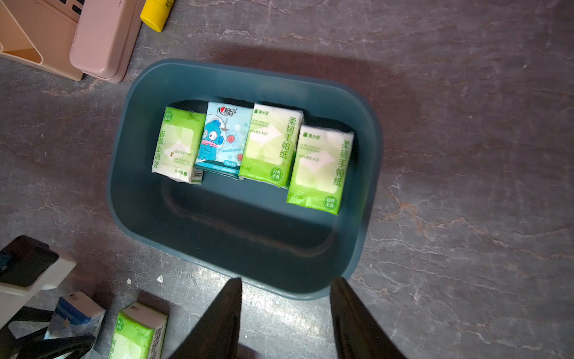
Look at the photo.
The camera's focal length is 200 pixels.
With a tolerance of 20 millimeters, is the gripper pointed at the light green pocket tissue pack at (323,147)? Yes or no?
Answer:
no
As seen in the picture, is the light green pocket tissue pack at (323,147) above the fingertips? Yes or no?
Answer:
yes
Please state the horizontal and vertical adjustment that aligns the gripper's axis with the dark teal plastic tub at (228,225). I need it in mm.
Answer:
left by 66 millimeters / down by 66 millimeters
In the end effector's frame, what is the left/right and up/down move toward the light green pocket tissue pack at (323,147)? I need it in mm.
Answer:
right by 37 millimeters / up by 24 millimeters
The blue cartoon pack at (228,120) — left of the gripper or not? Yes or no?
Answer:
yes
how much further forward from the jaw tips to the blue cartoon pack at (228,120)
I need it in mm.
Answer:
154 millimeters
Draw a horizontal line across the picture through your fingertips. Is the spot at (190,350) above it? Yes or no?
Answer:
no
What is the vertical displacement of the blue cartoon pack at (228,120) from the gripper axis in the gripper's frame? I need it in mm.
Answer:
up by 41 millimeters
